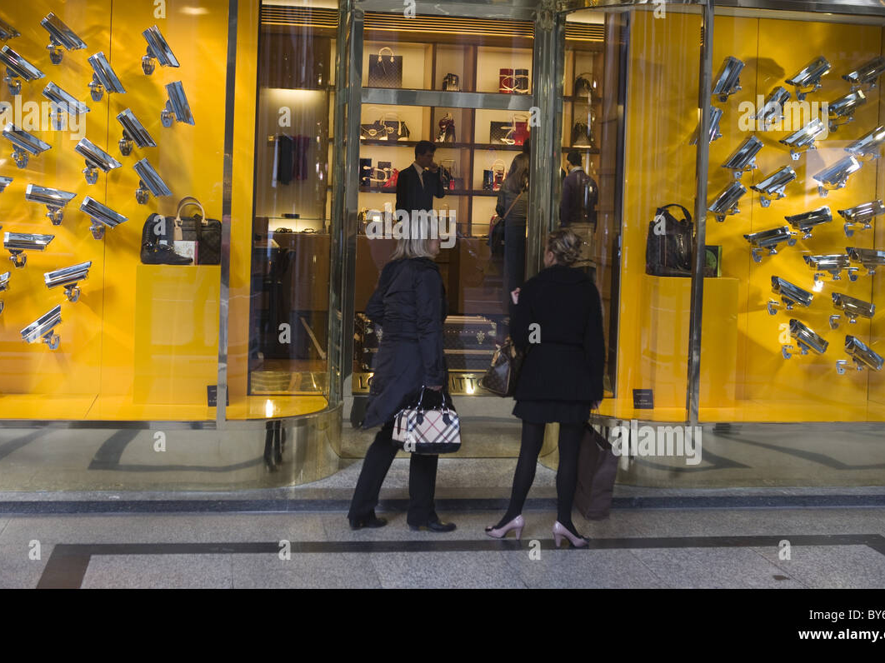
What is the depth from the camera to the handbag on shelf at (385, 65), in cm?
625.0
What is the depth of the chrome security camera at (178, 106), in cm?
566.0
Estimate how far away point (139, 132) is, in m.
5.664
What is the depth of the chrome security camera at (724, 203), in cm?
616.0
